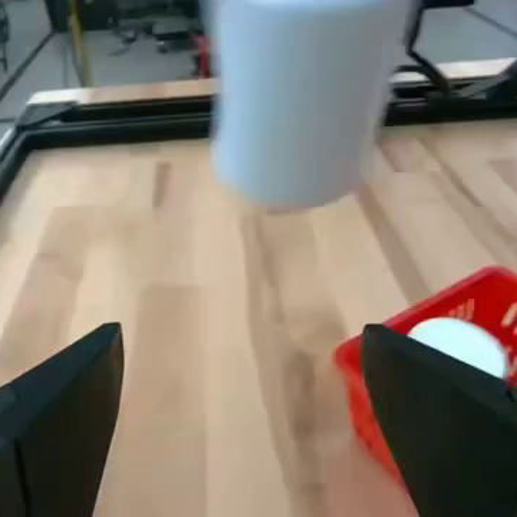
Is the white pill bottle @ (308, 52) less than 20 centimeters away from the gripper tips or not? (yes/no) yes
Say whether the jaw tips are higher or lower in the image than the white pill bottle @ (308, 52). lower
